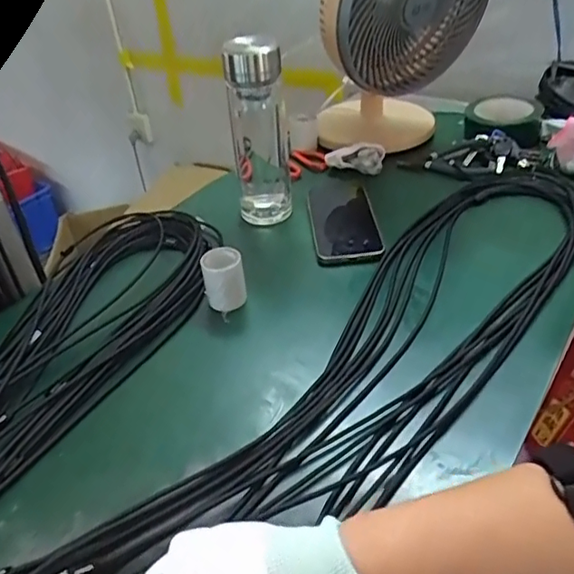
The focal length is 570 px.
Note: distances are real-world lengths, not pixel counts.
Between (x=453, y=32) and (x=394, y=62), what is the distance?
13.7cm

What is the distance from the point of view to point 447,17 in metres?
0.83

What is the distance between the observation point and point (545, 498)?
29.6cm

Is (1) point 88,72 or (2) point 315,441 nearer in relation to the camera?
(2) point 315,441

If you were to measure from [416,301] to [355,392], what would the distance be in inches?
5.36

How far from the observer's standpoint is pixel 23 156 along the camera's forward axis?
2.10 m

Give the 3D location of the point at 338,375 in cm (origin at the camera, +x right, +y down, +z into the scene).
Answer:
(4.5, 7.7, 49.5)

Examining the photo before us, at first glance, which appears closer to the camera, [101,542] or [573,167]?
[101,542]

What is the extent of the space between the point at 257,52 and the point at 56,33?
56.11 inches

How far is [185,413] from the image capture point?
1.561 feet

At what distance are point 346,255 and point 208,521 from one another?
32.1 cm

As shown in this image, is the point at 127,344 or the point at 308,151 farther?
the point at 308,151

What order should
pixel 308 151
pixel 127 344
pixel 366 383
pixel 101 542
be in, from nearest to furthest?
pixel 101 542 → pixel 366 383 → pixel 127 344 → pixel 308 151

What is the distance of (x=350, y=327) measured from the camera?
0.54m

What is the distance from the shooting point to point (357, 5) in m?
0.66

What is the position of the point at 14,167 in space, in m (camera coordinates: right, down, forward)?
(-1.034, -0.456, 2.163)

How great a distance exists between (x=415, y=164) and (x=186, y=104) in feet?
3.33

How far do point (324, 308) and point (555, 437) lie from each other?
1.284 feet

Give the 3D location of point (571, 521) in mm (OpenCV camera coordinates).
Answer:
(143, 118, 287)

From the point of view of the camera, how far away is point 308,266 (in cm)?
61.7

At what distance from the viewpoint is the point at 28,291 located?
618 mm

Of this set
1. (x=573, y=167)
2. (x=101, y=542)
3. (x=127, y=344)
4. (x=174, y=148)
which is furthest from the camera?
(x=174, y=148)

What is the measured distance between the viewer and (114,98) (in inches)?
69.96
